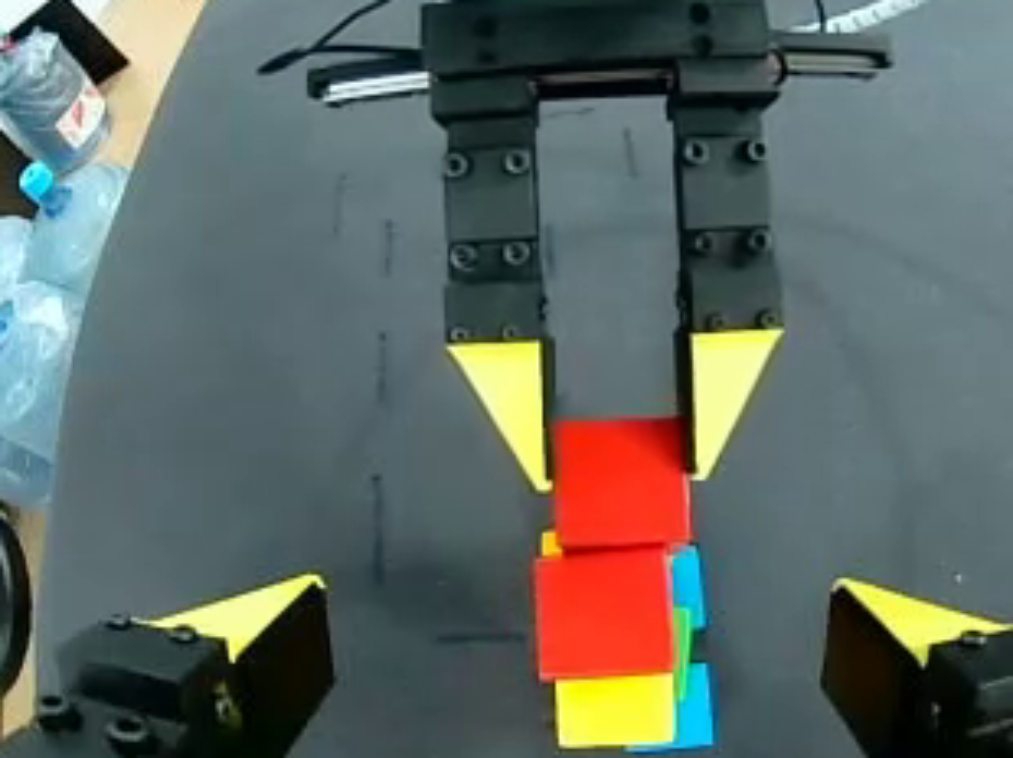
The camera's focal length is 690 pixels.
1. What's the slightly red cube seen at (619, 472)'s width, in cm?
3.1
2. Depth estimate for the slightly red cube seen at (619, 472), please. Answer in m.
0.162
